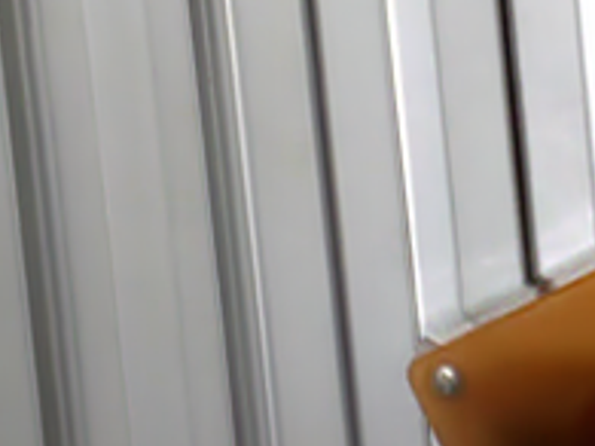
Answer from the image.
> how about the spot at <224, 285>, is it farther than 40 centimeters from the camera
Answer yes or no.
no
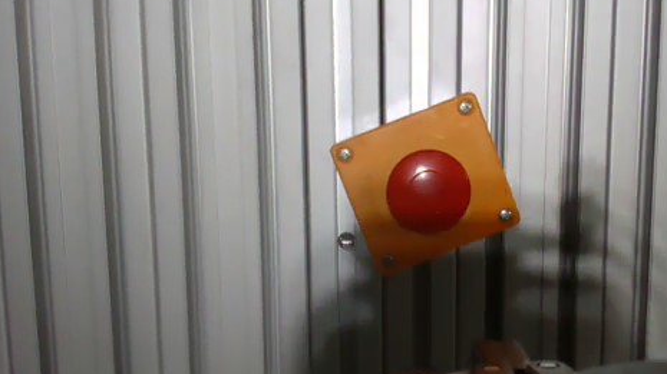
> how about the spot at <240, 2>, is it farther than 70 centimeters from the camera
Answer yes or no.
no
